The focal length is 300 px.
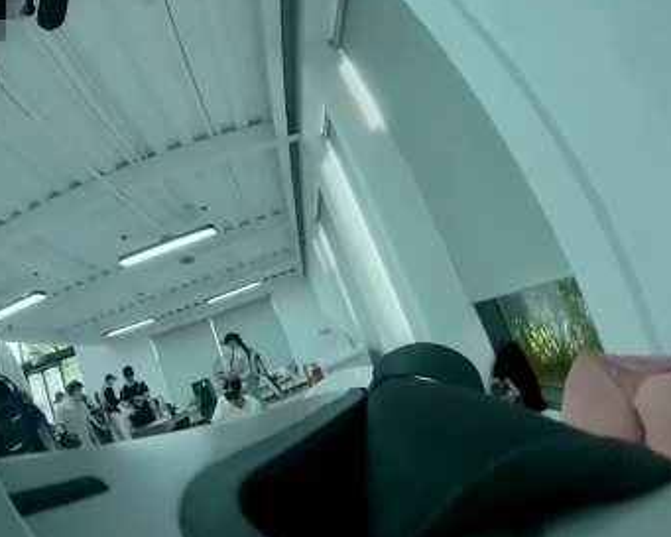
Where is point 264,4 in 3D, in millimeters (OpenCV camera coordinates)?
(-427, -1415, 1252)

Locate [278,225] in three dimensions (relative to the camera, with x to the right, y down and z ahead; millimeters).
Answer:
(-866, -647, 4414)

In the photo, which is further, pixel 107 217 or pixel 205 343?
pixel 205 343

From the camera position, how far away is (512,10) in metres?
0.352

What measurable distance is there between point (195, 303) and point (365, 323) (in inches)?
111.95

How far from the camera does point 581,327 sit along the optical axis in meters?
0.782

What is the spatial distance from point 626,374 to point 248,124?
9.596 ft

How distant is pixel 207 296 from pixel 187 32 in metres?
3.919

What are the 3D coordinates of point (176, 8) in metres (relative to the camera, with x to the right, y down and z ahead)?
(-0.963, -1.449, 1.242)

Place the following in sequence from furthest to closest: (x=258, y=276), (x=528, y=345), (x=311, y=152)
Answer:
(x=258, y=276)
(x=311, y=152)
(x=528, y=345)

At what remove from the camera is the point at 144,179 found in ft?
7.704

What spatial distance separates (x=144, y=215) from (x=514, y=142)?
3.426 metres

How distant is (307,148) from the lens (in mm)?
2565

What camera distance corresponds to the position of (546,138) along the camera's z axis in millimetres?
400

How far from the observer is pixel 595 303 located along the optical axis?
0.409 m

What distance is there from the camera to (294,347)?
191.40 inches

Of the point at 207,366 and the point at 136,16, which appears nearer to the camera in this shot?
the point at 136,16

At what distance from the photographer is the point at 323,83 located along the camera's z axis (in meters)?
1.447

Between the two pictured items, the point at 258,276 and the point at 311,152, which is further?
the point at 258,276

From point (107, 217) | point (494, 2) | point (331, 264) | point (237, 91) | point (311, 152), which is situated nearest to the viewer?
point (494, 2)

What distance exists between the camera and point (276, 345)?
194.54 inches

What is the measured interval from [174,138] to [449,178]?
92.87 inches

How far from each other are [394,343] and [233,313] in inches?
137.50
